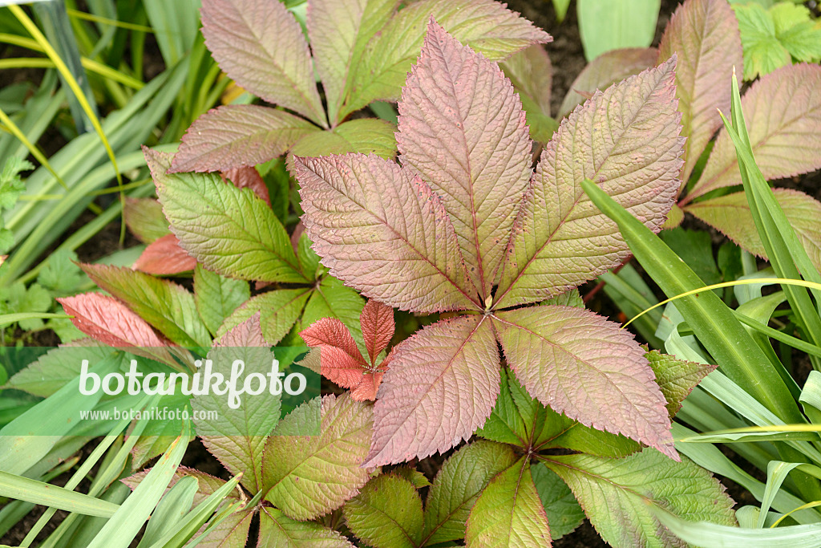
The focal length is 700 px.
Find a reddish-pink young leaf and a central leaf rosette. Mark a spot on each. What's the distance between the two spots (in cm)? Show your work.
Reddish-pink young leaf: at (466, 147), depth ≈ 57.1 cm
Central leaf rosette: at (499, 247), depth ≈ 59.3 cm
Gap in the image plane ≈ 8.6 cm
Depth gap = 59.3 - 57.1 = 2.2 cm
Distance = √(gap in the image plane² + depth gap²) = √(8.6² + 2.2²) = 8.9 cm
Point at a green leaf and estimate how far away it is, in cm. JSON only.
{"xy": [224, 225], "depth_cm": 65.2}
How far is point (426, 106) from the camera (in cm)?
56.1
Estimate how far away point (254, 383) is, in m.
0.62
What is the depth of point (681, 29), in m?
0.70
